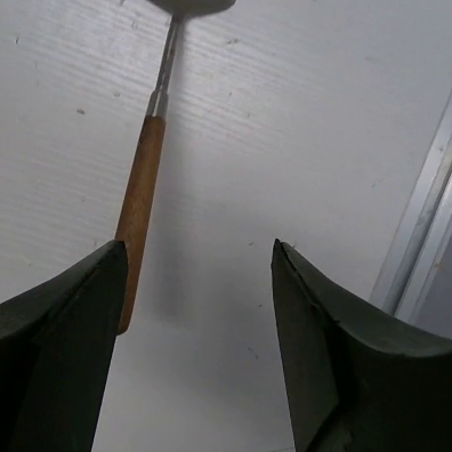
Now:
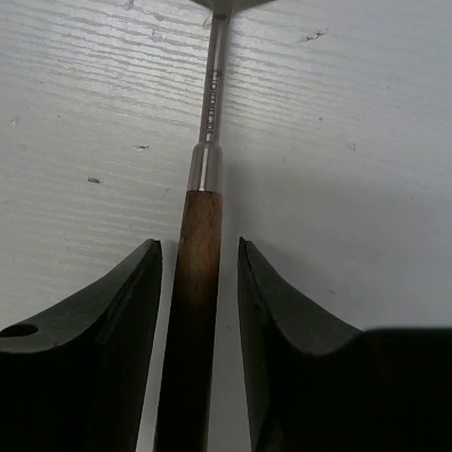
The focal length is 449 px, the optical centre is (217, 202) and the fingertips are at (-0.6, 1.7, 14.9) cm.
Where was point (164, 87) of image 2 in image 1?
[135, 59]
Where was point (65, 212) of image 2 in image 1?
[59, 130]
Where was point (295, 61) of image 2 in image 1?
[219, 55]
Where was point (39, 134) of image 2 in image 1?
[49, 76]
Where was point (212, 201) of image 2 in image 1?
[159, 123]
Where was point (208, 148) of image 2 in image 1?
[160, 93]
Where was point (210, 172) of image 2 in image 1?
[160, 107]
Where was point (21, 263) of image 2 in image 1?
[23, 160]
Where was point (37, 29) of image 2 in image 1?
[58, 8]
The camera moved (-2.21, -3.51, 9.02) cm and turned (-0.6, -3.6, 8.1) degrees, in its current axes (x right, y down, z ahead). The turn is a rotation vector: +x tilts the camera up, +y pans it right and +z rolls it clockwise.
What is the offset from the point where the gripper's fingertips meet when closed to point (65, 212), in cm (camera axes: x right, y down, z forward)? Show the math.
Match in image 1: (59, 130)
Lens distortion: small
Corrected for the turn = (59, 130) rotated by (0.6, 3.6, -8.1) degrees = (81, 147)
Shift in y = 147 − 212 = -65 px
Pixels from centre = 147 − 202 = -55 px
Depth = (focal length × move down − pixels from centre × move ahead) ÷ shift = (449 × (-3.51) − (-55) × 9.02) ÷ (-65) = (-1575.99 − (-496.1)) ÷ (-65) = -1079.89 ÷ (-65) = 16.6 cm
Right of the camera = (x − centre x) × depth ÷ focal length = (65 − 217) × 16.6 ÷ 449 = -5.6 cm
Down from the camera = (y − centre y) × depth ÷ focal length = (212 − 202) × 16.6 ÷ 449 = 0.4 cm
From the fingertips = (right, down, depth) − fingertips = (-5.6, 0.4, 16.6) − (-0.6, 1.7, 14.9) = (-5.0, -1.3, 1.7) cm
Would closing now pinch that exact spot? no
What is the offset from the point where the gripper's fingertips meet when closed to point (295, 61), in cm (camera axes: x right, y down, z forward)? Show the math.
Match in image 1: (219, 55)
Lens distortion: small
Corrected for the turn = (219, 55) rotated by (0.6, 3.6, -8.1) degrees = (226, 49)
Shift in x = 226 − 295 = -69 px
Pixels from centre = 226 − 217 = 9 px
Depth = (focal length × move right − pixels from centre × move ahead) ÷ shift = (449 × (-2.21) − 9 × 9.02) ÷ (-69) = (-992.29 − 81.18) ÷ (-69) = -1073.47 ÷ (-69) = 15.6 cm
Right of the camera = (x − centre x) × depth ÷ focal length = (295 − 217) × 15.6 ÷ 449 = 2.7 cm
Down from the camera = (y − centre y) × depth ÷ focal length = (61 − 202) × 15.6 ÷ 449 = -4.9 cm
From the fingertips = (right, down, depth) − fingertips = (2.7, -4.9, 15.6) − (-0.6, 1.7, 14.9) = (3.3, -6.6, 0.7) cm
Would closing now pinch that exact spot? no
